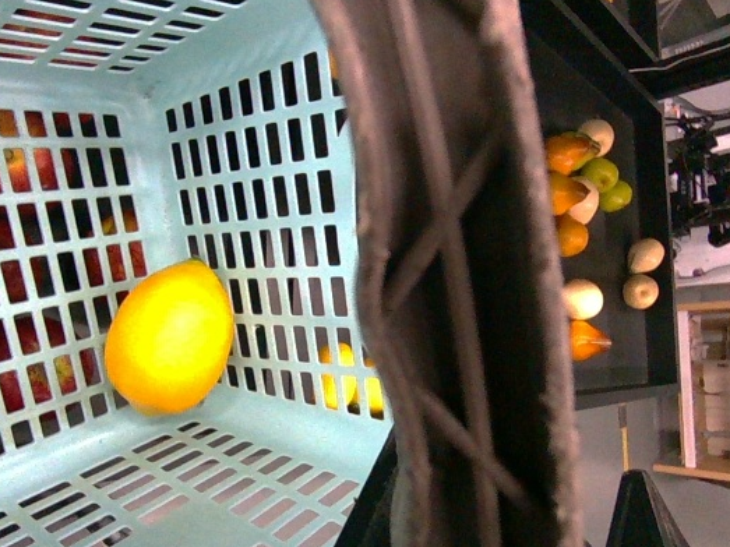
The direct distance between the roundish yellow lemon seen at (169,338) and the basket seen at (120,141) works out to 0.12 meters.
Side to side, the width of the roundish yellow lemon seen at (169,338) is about 0.08 meters.
